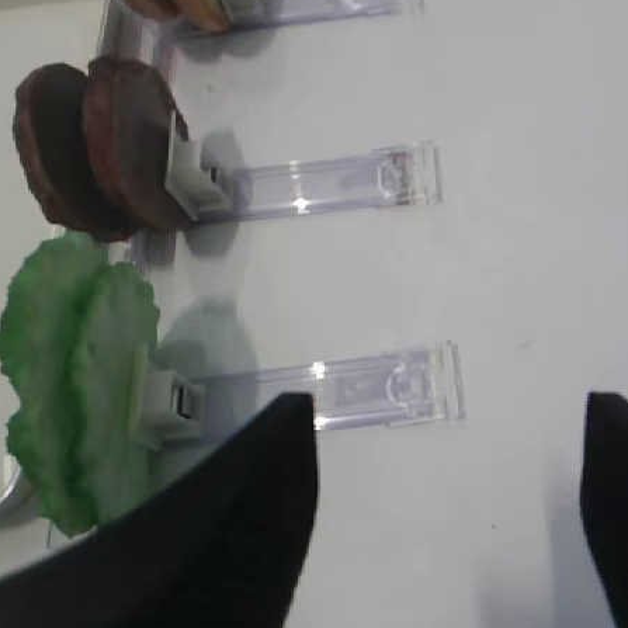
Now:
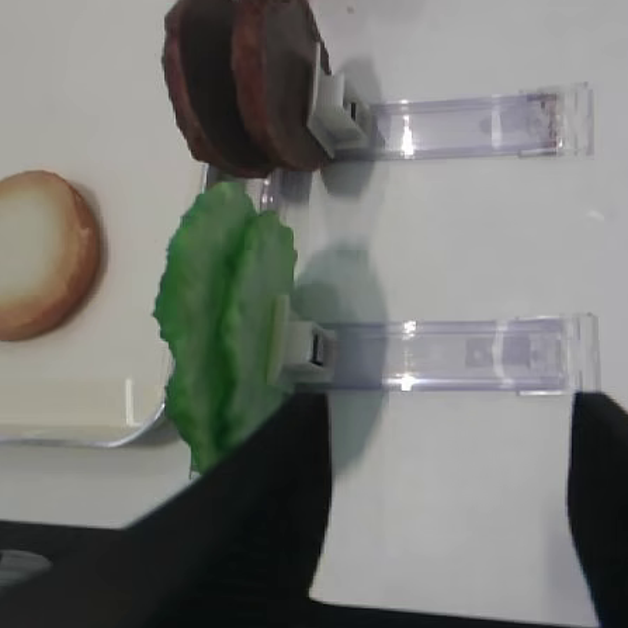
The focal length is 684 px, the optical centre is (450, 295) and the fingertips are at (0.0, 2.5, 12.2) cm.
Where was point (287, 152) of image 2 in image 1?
[144, 210]
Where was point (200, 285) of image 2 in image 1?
[45, 323]
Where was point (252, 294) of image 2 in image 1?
[103, 337]
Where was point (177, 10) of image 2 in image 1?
[28, 82]
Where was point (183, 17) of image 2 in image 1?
[34, 88]
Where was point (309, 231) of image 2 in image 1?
[174, 291]
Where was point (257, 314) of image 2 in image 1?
[112, 361]
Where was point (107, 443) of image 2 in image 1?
out of view
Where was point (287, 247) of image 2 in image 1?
[146, 301]
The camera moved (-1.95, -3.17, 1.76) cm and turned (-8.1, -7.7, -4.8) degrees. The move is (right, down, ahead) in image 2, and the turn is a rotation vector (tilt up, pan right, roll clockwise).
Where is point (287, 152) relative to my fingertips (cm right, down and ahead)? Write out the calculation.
Match in image 1: (144, 210)
Lens distortion: small
Without the rotation = (144, 210) rotated by (8.1, 7.7, 4.8) degrees = (253, 95)
Shift in y = 95 - 152 = -57 px
Pixels from centre = 95 - 295 = -200 px
Depth = (focal length × move down - pixels from centre × move ahead) / shift = (684 × (-3.17) - (-200) × 1.76) / (-57) = (-2168.28 - (-352)) / (-57) = -1816.28 / (-57) = 31.9 cm
Right of the camera = (x - centre x) × depth / focal length = (287 - 450) × 31.9 / 684 = -7.6 cm
Down from the camera = (y - centre y) × depth / focal length = (152 - 295) × 31.9 / 684 = -6.7 cm
From the fingertips = (right, down, depth) - fingertips = (-7.6, -6.7, 31.9) - (0.0, 2.5, 12.2) = (-7.6, -9.2, 19.7) cm
If I closed now, would that point be between the fingertips? no
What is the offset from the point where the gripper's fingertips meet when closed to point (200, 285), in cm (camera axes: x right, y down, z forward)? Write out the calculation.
Match in image 1: (45, 323)
Lens distortion: small
Without the rotation = (45, 323) rotated by (8.1, 7.7, 4.8) degrees = (161, 199)
Shift in y = 199 - 285 = -86 px
Pixels from centre = 199 - 295 = -96 px
Depth = (focal length × move down - pixels from centre × move ahead) / shift = (684 × (-3.17) - (-96) × 1.76) / (-86) = (-2168.28 - (-168.96)) / (-86) = -1999.32 / (-86) = 23.2 cm
Right of the camera = (x - centre x) × depth / focal length = (200 - 450) × 23.2 / 684 = -8.5 cm
Down from the camera = (y - centre y) × depth / focal length = (285 - 295) × 23.2 / 684 = -0.3 cm
From the fingertips = (right, down, depth) - fingertips = (-8.5, -0.3, 23.2) - (0.0, 2.5, 12.2) = (-8.5, -2.8, 11.0) cm
If I closed now, would that point be between the fingertips? no
